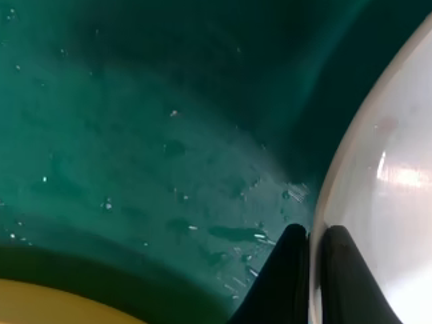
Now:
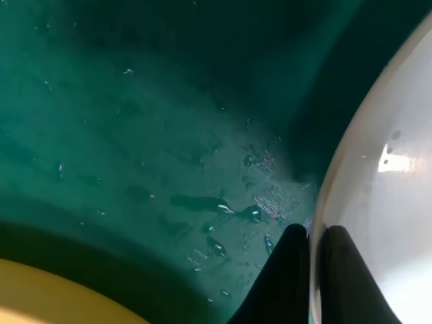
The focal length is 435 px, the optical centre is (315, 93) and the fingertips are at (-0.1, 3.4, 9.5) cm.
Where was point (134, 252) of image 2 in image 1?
[175, 280]
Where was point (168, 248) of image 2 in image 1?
[208, 276]
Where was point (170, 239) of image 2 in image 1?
[209, 268]
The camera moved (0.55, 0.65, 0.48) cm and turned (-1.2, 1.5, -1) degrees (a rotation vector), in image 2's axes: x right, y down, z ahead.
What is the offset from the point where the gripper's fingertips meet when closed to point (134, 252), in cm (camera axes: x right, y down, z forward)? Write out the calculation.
Same point in image 1: (175, 280)
Lens distortion: small
Corrected for the turn = (175, 280) rotated by (1.2, -1.5, 1) degrees = (160, 268)
Shift in x = 160 − 134 = 26 px
Pixels from centre = 160 − 315 = -155 px
Depth = (focal length × move right − pixels from centre × move ahead) / shift = (435 × 0.55 − (-155) × 0.48) / 26 = (239.25 − (-74.4)) / 26 = 313.65 / 26 = 12.1 cm
Right of the camera = (x − centre x) × depth / focal length = (134 − 315) × 12.1 / 435 = -5.0 cm
Down from the camera = (y − centre y) × depth / focal length = (252 − 93) × 12.1 / 435 = 4.4 cm
From the fingertips = (right, down, depth) − fingertips = (-5.0, 4.4, 12.1) − (-0.1, 3.4, 9.5) = (-4.9, 1.0, 2.6) cm
If I closed now, would that point be between the fingertips? no
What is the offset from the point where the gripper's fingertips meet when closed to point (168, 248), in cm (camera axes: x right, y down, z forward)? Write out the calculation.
Same point in image 1: (208, 276)
Lens distortion: small
Corrected for the turn = (208, 276) rotated by (1.2, -1.5, 1) degrees = (194, 265)
Shift in x = 194 − 168 = 26 px
Pixels from centre = 194 − 315 = -121 px
Depth = (focal length × move right − pixels from centre × move ahead) / shift = (435 × 0.55 − (-121) × 0.48) / 26 = (239.25 − (-58.08)) / 26 = 297.33 / 26 = 11.4 cm
Right of the camera = (x − centre x) × depth / focal length = (168 − 315) × 11.4 / 435 = -3.9 cm
Down from the camera = (y − centre y) × depth / focal length = (248 − 93) × 11.4 / 435 = 4.1 cm
From the fingertips = (right, down, depth) − fingertips = (-3.9, 4.1, 11.4) − (-0.1, 3.4, 9.5) = (-3.8, 0.7, 1.9) cm
If I closed now, would that point be between the fingertips? maybe
